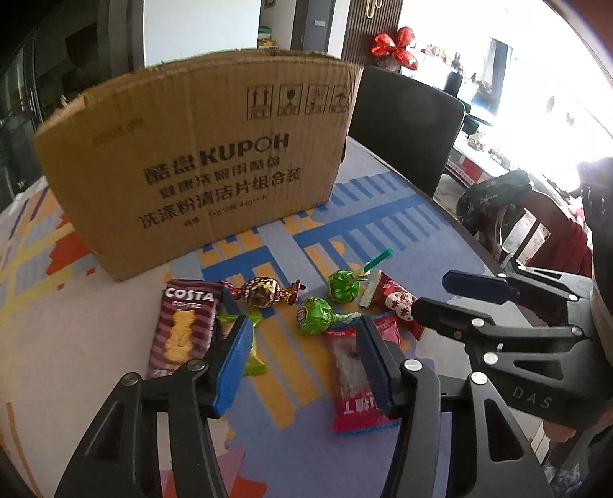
Operator: Between the pink packet at column 353, row 383 and the brown wrapped candy at column 264, row 293, which is nearer the lens?
A. the brown wrapped candy
B. the pink packet
Robot: B
Operator: What is the true 3D distance from the Costa biscuit pack at column 184, row 330 to the pink packet at column 353, row 383?
A. 4.5 inches
B. 1.0 inches
C. 9.3 inches
D. 2.1 inches
Robot: A
Operator: Distance, the brown wrapped candy at column 264, row 293 to the brown cardboard box at column 199, row 169?
A. 2.4 inches
B. 1.5 inches
C. 3.8 inches
Robot: C
Operator: Okay, the brown cardboard box at column 199, row 169 versus point column 483, row 195: which one's closer to the camera?
A. the brown cardboard box at column 199, row 169
B. point column 483, row 195
Robot: A
Operator: From this vantage point, how far off is the Costa biscuit pack at column 184, row 330?
A. 11.2 inches
B. 7.7 inches
C. 3.7 inches
D. 5.3 inches
Robot: D
Operator: Is the gap between the camera and point column 232, row 304 smaller than 4 inches?
A. No
B. Yes
Robot: A
